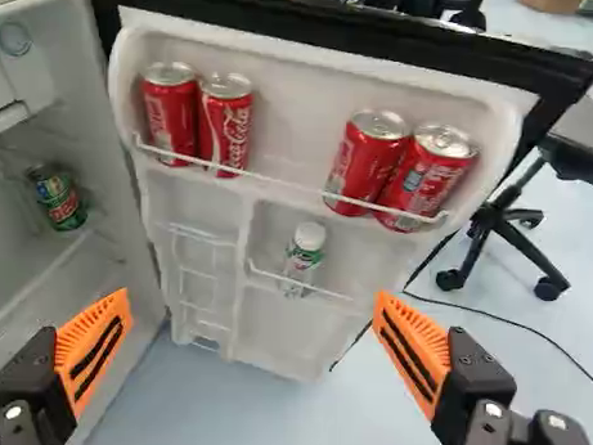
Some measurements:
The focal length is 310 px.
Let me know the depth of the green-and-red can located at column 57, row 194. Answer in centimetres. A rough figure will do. The green-and-red can located at column 57, row 194 sits about 51 cm away.
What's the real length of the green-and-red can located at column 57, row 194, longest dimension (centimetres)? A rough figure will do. It's about 12 cm long.
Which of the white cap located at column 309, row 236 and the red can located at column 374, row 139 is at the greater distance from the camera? It would be the white cap.
